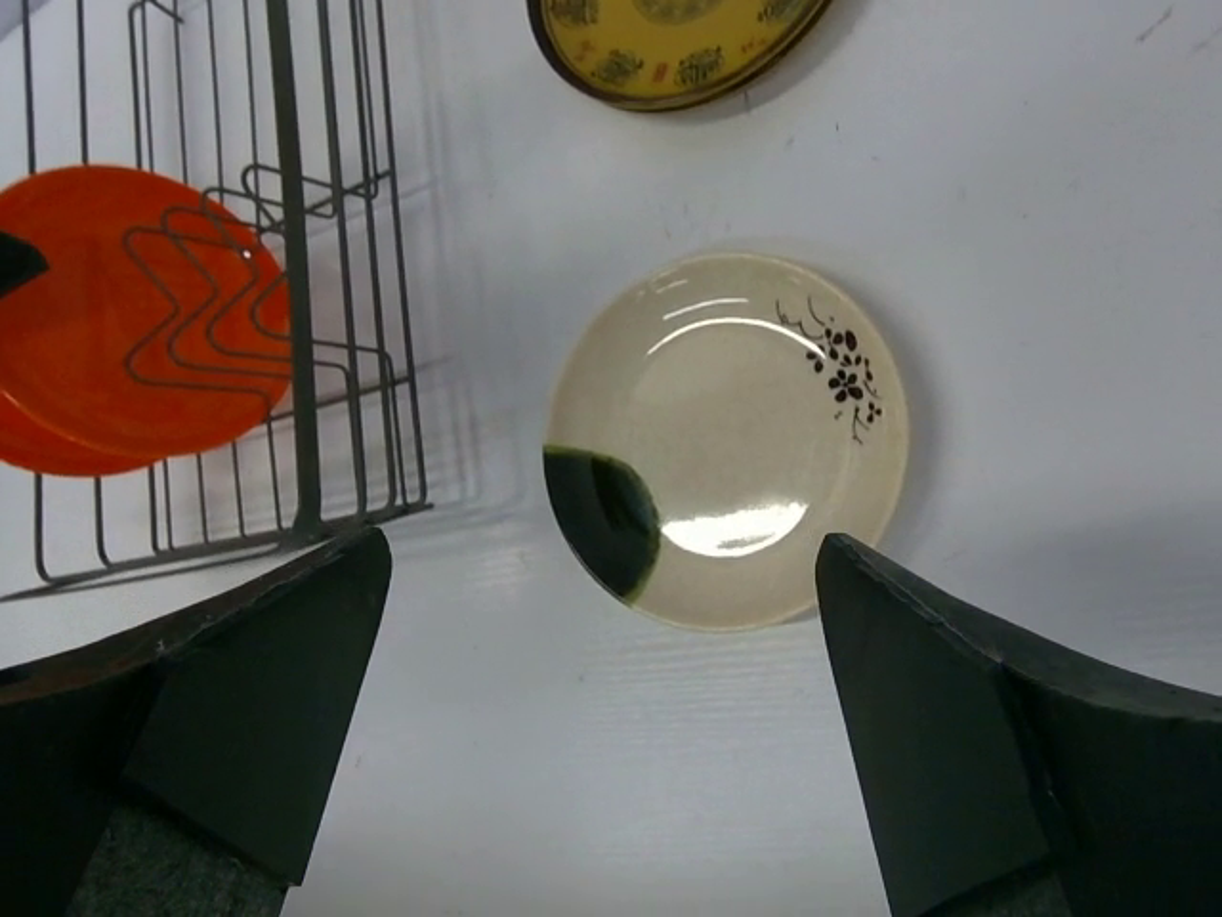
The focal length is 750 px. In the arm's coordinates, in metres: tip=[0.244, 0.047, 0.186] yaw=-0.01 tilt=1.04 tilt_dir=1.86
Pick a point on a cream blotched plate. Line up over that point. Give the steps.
Cream blotched plate: at (728, 428)
Going straight down, the gripper lands at: (806, 537)
Error right in the picture: about -0.032 m
Error up in the picture: about 0.046 m
Picture right, in the arm's axes = (cos(yaw), sin(yaw)) = (cos(-0.01), sin(-0.01)) = (1.000, -0.010)
Picture up, in the arm's axes = (-sin(yaw), cos(yaw)) = (0.010, 1.000)
Move = error right * picture right + error up * picture up = -0.032 * (1.000, -0.010) + 0.046 * (0.010, 1.000) = (-0.032, 0.046) m
Target = tip + move = (0.244, 0.047) + (-0.032, 0.046) = (0.212, 0.093) m
Length of the move = sqrt((-0.032)^2 + 0.046^2) = 0.056 m
Lined up before moving (within 0.02 m)? 0.056 >= 0.02, so no
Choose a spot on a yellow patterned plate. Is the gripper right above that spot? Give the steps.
Yellow patterned plate: at (642, 56)
Going straight down, the gripper lands at: (806, 537)
Error right in the picture: about -0.066 m
Error up in the picture: about 0.216 m
Picture right, in the arm's axes = (cos(yaw), sin(yaw)) = (cos(-0.01), sin(-0.01)) = (1.000, -0.010)
Picture up, in the arm's axes = (-sin(yaw), cos(yaw)) = (0.010, 1.000)
Move = error right * picture right + error up * picture up = -0.066 * (1.000, -0.010) + 0.216 * (0.010, 1.000) = (-0.064, 0.217) m
Target = tip + move = (0.244, 0.047) + (-0.064, 0.217) = (0.180, 0.264) m
Length of the move = sqrt((-0.064)^2 + 0.217^2) = 0.226 m
Lined up (within 0.02 m)? 0.226 >= 0.02, so no
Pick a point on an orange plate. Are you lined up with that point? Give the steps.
Orange plate: at (149, 362)
Going straight down, the gripper lands at: (806, 537)
Error right in the picture: about -0.311 m
Error up in the picture: about 0.087 m
Picture right, in the arm's axes = (cos(yaw), sin(yaw)) = (cos(-0.01), sin(-0.01)) = (1.000, -0.010)
Picture up, in the arm's axes = (-sin(yaw), cos(yaw)) = (0.010, 1.000)
Move = error right * picture right + error up * picture up = -0.311 * (1.000, -0.010) + 0.087 * (0.010, 1.000) = (-0.310, 0.090) m
Target = tip + move = (0.244, 0.047) + (-0.310, 0.090) = (-0.066, 0.137) m
Length of the move = sqrt((-0.310)^2 + 0.090^2) = 0.323 m
Lined up (within 0.02 m)? 0.323 >= 0.02, so no
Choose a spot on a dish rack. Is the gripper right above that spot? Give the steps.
Dish rack: at (325, 214)
Going straight down, the gripper lands at: (806, 537)
Error right in the picture: about -0.270 m
Error up in the picture: about 0.182 m
Picture right, in the arm's axes = (cos(yaw), sin(yaw)) = (cos(-0.01), sin(-0.01)) = (1.000, -0.010)
Picture up, in the arm's axes = (-sin(yaw), cos(yaw)) = (0.010, 1.000)
Move = error right * picture right + error up * picture up = -0.270 * (1.000, -0.010) + 0.182 * (0.010, 1.000) = (-0.268, 0.185) m
Target = tip + move = (0.244, 0.047) + (-0.268, 0.185) = (-0.024, 0.232) m
Length of the move = sqrt((-0.268)^2 + 0.185^2) = 0.326 m
Lined up (within 0.02 m)? 0.326 >= 0.02, so no
